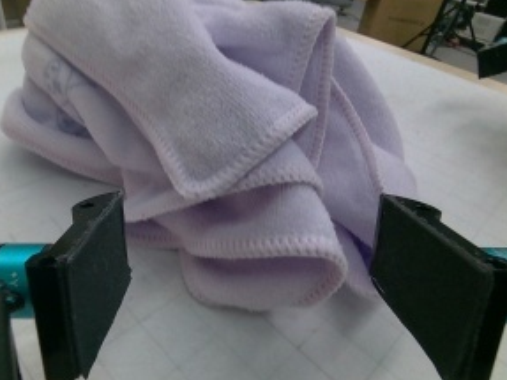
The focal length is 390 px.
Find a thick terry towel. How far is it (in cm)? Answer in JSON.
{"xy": [196, 98], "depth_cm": 13.5}
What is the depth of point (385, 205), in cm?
9.7
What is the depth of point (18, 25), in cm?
206.1
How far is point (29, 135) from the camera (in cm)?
19.5
